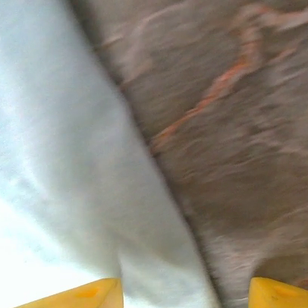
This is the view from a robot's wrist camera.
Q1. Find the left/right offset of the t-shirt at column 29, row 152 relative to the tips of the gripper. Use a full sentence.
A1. The side offset from the fingertips to the t-shirt at column 29, row 152 works out to 1.6 inches to the left.

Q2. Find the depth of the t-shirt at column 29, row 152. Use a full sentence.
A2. From the look of it, the t-shirt at column 29, row 152 is 3.1 inches from the camera.

